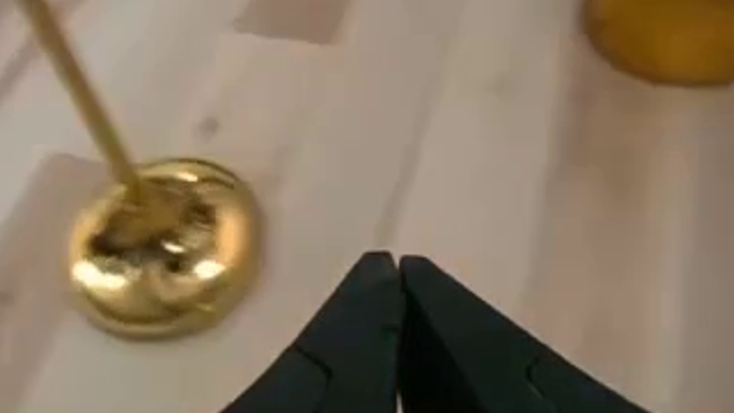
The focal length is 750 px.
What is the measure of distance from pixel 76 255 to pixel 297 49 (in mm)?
119

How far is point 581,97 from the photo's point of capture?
0.892ft

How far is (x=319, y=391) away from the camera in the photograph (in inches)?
2.64

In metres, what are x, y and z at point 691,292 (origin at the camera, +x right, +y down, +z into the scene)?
(0.095, 0.025, 0.228)

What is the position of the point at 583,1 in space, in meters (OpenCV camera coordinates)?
(0.086, -0.082, 0.299)

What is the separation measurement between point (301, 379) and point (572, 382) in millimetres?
24

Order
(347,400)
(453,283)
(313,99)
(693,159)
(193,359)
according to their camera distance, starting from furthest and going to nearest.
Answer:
(313,99) > (693,159) > (193,359) > (453,283) > (347,400)

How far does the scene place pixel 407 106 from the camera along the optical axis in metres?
0.27

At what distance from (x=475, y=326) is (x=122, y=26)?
10.66 inches

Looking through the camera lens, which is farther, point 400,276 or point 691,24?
point 691,24

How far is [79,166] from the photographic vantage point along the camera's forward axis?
26.8 cm

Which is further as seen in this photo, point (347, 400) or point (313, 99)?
point (313, 99)

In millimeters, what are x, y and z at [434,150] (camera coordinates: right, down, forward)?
(23, -20, 263)

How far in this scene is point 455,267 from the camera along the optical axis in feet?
0.78

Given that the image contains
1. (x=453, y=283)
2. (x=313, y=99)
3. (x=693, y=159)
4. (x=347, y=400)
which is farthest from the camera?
(x=313, y=99)

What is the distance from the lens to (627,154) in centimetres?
25.7

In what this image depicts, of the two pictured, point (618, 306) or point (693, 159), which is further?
point (693, 159)

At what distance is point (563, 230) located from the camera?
9.53 inches

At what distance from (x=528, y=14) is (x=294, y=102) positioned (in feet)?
0.33

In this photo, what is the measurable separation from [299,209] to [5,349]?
0.10 metres

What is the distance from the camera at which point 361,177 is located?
25.8cm

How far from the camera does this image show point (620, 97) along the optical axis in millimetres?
271

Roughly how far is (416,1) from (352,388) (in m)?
0.26
